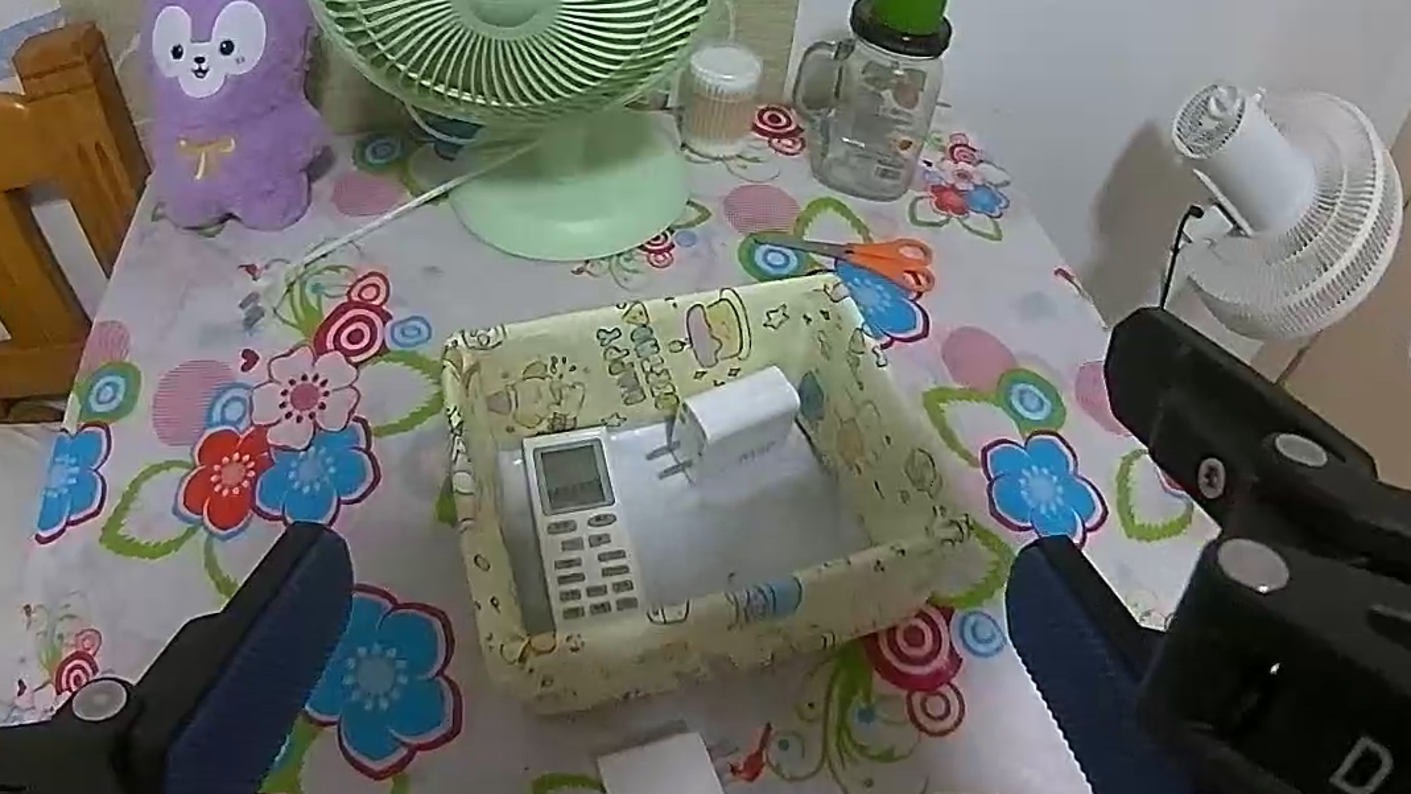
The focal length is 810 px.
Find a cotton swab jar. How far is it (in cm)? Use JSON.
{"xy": [725, 98], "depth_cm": 58.8}
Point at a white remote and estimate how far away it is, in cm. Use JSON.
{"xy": [582, 541], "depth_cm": 36.6}
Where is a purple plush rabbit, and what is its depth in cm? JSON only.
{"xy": [230, 72], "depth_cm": 46.5}
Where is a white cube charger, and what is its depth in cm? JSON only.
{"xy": [661, 785], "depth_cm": 29.1}
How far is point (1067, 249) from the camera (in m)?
0.947
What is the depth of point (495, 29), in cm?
36.6
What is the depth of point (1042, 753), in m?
0.321
